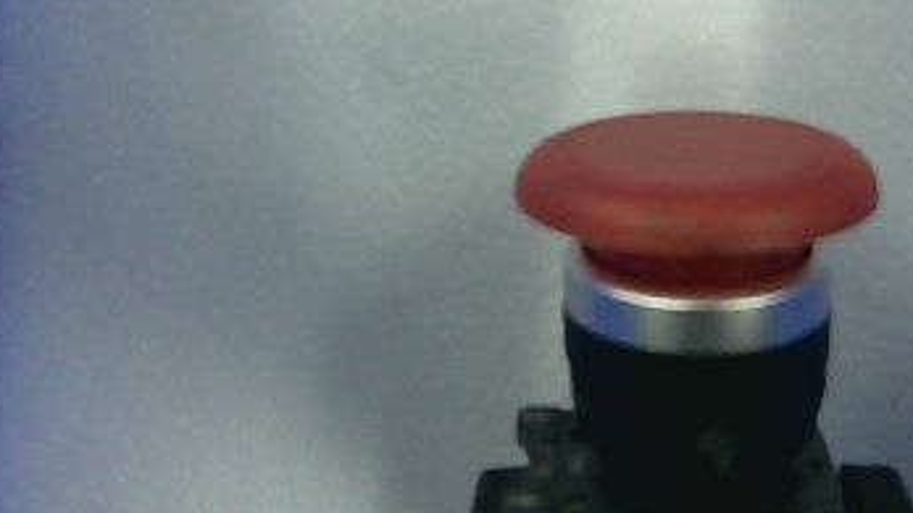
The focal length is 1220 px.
Q: Estimate depth: the red-capped button at (682, 201). A rough figure will do.
A: About 13 cm.
Q: Okay, and how long is the red-capped button at (682, 201)? A rough figure will do.
A: About 4 cm.
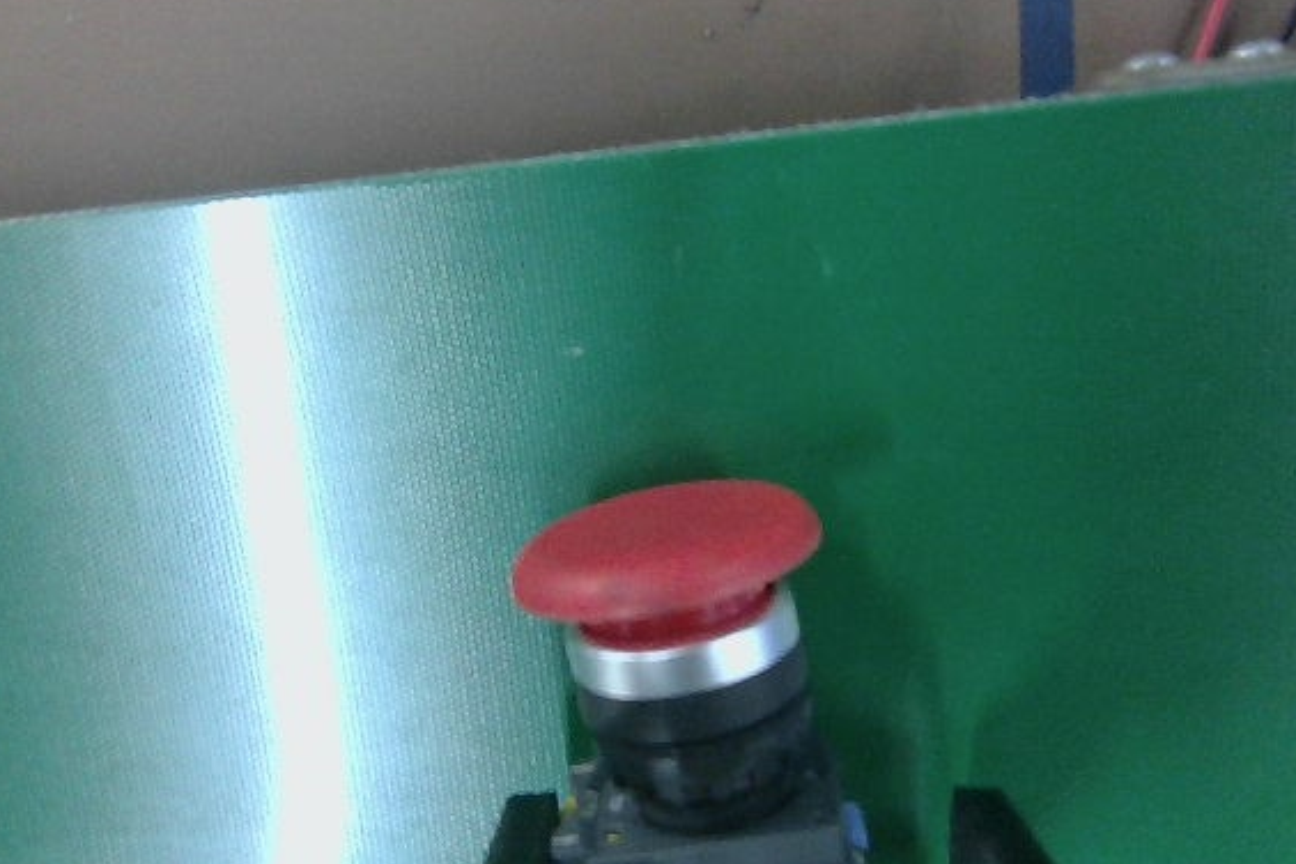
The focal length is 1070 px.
Q: Estimate depth: the red-capped button at (649, 566). A rough figure will do.
A: About 12 cm.
